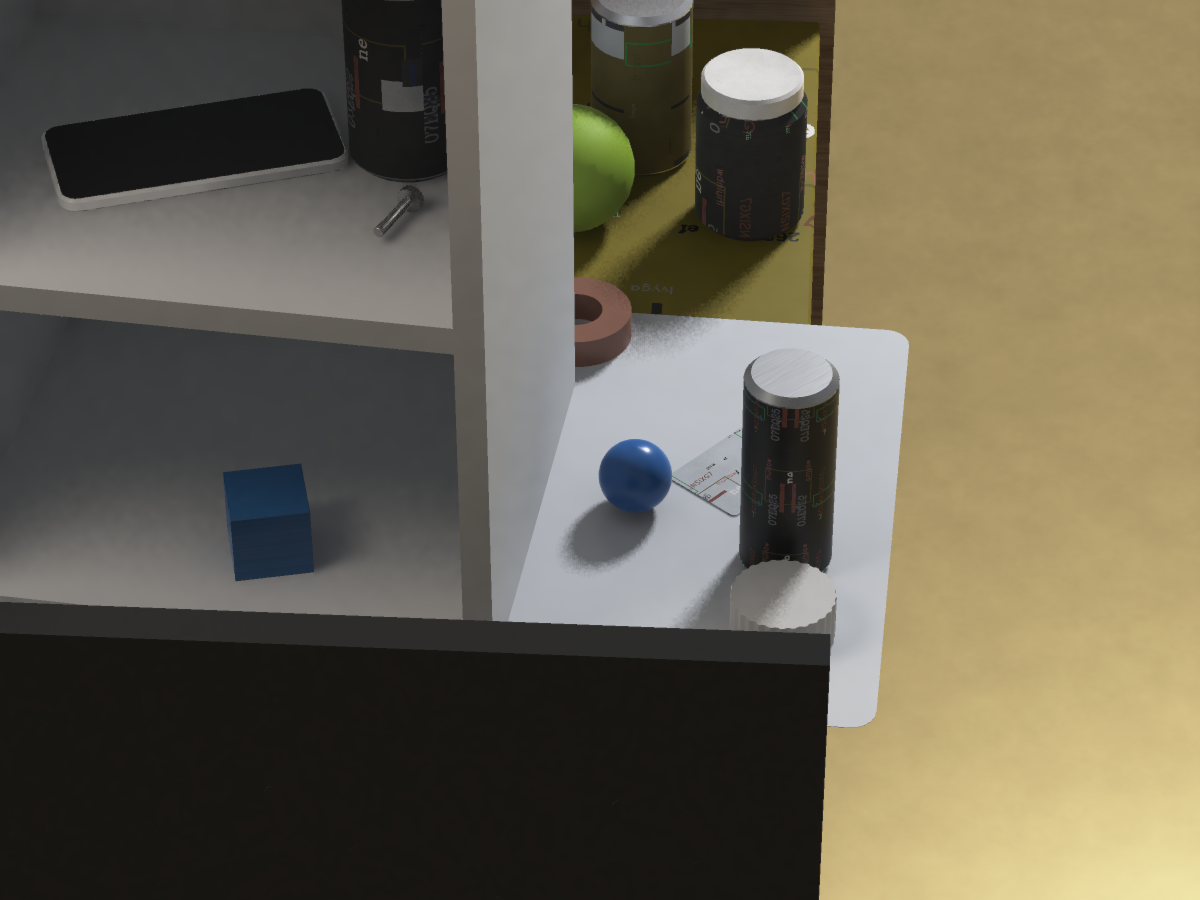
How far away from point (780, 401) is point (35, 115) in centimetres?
44.5

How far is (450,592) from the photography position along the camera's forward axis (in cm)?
208.9

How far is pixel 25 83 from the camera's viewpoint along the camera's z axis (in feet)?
6.899

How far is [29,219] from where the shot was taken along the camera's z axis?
6.553 feet

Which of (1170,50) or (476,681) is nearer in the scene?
(476,681)

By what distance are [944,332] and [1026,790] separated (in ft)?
2.203

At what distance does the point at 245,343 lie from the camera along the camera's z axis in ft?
7.456

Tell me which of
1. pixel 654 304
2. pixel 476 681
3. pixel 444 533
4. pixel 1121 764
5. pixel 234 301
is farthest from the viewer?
pixel 1121 764

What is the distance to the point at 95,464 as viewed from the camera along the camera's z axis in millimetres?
2180

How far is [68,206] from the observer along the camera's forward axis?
6.562 ft

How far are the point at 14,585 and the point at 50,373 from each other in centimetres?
19.7

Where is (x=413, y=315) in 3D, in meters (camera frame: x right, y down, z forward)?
(-0.096, -0.070, 1.928)

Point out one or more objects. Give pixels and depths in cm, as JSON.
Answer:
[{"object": "cap", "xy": [783, 599], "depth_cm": 206.4}, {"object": "can", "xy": [788, 458], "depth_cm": 205.7}]

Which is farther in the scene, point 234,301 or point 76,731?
point 234,301

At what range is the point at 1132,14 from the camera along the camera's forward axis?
4.254 m

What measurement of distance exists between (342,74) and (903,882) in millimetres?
1268

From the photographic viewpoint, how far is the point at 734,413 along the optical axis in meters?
2.243

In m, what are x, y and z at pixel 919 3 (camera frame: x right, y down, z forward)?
(0.366, -0.512, 4.274)
